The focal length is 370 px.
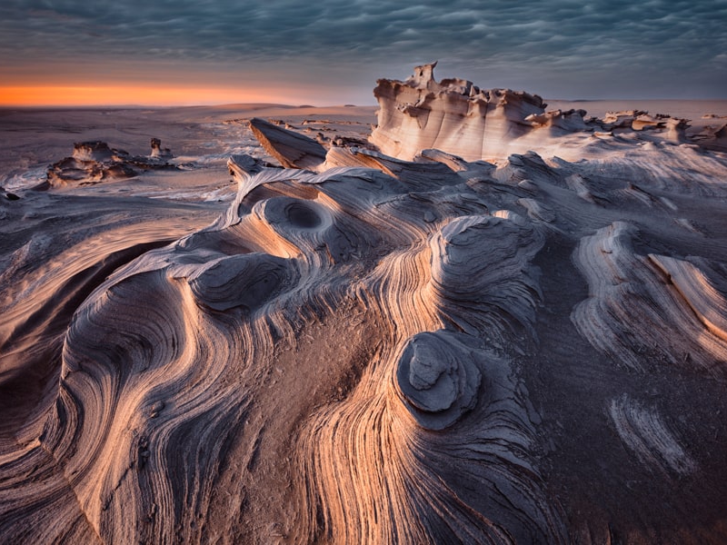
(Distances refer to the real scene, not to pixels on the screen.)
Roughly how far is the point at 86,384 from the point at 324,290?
2.45 meters

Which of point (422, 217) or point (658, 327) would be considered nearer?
point (658, 327)

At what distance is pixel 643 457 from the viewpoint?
2.20 metres

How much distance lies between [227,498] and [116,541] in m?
0.77

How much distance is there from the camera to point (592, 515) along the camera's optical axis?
196cm

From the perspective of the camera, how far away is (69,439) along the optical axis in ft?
10.4

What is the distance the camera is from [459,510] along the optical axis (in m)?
1.97

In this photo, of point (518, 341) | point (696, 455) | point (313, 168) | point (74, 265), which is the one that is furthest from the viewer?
point (313, 168)

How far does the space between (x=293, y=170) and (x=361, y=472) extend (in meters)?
4.71

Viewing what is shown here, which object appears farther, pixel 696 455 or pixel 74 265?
pixel 74 265

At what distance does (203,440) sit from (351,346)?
132 centimetres

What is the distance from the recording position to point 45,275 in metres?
5.26

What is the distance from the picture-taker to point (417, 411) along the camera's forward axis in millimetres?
2199

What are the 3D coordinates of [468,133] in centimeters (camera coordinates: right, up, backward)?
(426, 567, -1500)

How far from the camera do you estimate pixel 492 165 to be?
7786 millimetres

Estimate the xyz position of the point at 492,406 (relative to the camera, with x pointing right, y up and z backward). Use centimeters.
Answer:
(82, -86, -236)

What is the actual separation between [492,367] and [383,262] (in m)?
1.68

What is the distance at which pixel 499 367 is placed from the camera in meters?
2.62

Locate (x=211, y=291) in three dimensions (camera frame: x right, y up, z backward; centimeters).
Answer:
(-146, -18, -350)

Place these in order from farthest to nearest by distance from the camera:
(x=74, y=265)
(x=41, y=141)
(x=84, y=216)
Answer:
(x=41, y=141) > (x=84, y=216) > (x=74, y=265)

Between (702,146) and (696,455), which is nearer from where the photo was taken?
(696,455)

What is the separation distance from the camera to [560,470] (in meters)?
2.11

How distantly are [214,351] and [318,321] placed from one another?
971 millimetres
